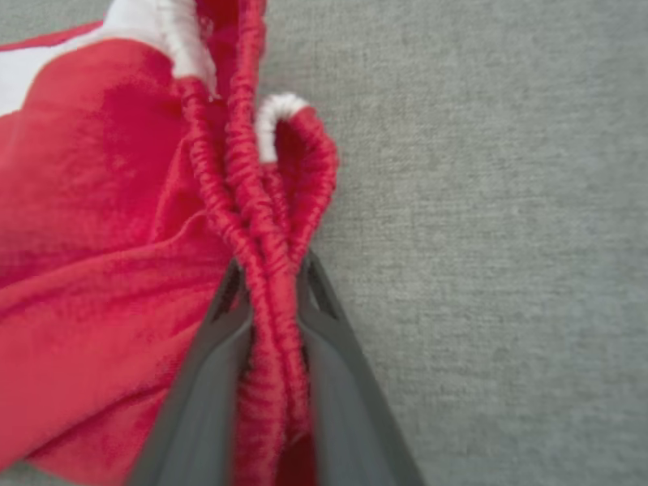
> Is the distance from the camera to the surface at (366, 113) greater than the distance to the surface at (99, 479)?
Yes.
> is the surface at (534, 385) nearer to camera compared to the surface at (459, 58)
Yes.
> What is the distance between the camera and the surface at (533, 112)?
0.114 metres.
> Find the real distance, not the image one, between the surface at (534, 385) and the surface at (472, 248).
0.032 metres.
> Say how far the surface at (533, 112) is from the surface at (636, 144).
0.024 metres.
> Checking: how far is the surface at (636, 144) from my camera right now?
0.108 metres.
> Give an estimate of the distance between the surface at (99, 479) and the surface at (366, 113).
0.122 metres.
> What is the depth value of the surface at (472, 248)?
0.104 metres.
